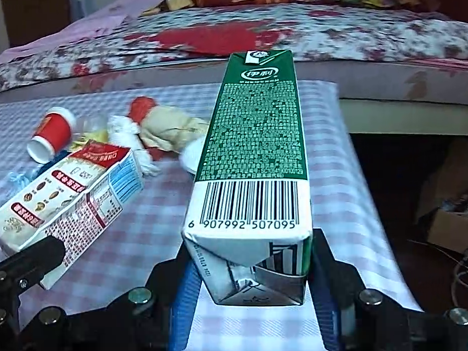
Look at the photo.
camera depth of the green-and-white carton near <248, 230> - 9 cm.
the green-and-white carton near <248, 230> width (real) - 4 cm.
